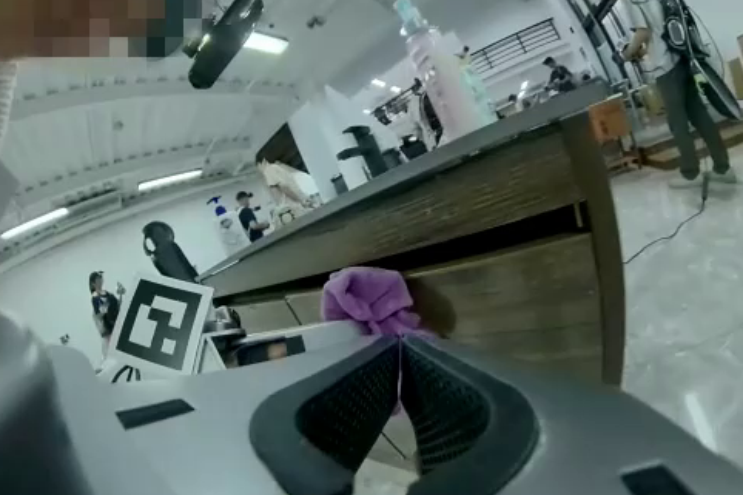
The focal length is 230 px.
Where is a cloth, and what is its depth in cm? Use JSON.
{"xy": [367, 296], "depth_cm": 19.1}
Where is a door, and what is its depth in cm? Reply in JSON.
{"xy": [523, 290], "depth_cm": 16.8}
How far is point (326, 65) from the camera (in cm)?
304.8
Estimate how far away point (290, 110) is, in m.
3.57
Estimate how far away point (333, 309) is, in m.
0.19
